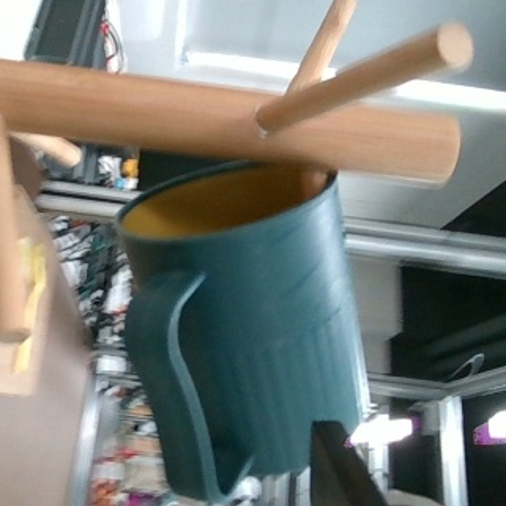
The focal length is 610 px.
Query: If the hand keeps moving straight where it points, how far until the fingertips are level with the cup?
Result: Approximately 3.4 cm.
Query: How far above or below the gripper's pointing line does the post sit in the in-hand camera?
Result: I'd say 9.1 cm up.
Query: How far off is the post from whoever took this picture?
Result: Around 20.2 cm.
